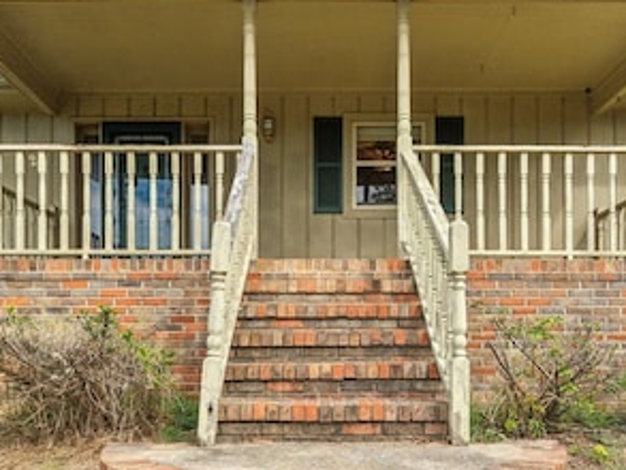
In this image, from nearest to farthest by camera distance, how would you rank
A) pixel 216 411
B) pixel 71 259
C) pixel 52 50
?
pixel 216 411, pixel 71 259, pixel 52 50

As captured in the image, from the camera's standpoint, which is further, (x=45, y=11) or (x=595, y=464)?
(x=45, y=11)

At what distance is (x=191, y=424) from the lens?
530 cm

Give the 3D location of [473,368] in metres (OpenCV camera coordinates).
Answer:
(1.07, 0.89, 6.01)

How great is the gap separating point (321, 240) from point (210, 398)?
569 cm

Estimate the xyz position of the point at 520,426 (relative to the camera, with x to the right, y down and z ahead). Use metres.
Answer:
(1.21, 1.11, 5.22)

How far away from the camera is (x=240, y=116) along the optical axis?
10274mm

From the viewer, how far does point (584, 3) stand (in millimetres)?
7378

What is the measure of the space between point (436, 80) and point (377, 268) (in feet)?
13.9

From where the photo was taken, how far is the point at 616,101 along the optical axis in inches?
379

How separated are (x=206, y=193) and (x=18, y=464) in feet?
11.3

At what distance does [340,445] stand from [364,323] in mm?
1501

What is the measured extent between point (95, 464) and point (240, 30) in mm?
4710

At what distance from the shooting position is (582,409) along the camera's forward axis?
5.45 metres

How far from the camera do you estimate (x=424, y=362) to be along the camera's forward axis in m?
5.05

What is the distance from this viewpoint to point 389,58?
29.9ft

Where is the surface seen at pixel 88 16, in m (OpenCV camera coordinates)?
(-1.94, -1.90, 7.84)

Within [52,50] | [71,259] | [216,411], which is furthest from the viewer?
[52,50]

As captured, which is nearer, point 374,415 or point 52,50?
point 374,415

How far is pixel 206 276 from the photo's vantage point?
636 cm

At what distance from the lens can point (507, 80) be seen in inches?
389

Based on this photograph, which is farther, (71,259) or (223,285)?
(71,259)

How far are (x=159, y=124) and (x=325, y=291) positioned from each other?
5.01 meters
